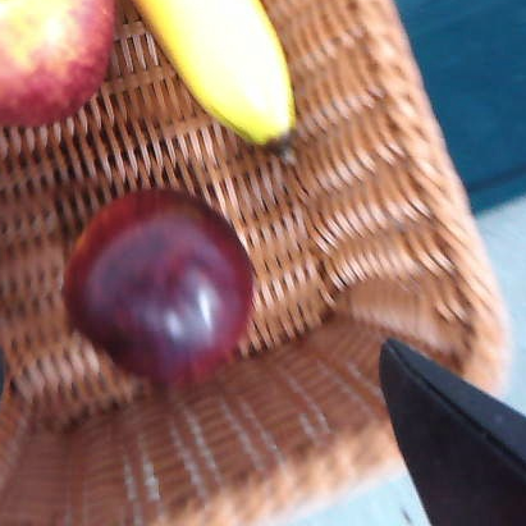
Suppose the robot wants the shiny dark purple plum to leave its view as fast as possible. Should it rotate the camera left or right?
Right
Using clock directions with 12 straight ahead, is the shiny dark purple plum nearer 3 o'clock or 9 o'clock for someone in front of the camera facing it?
3 o'clock
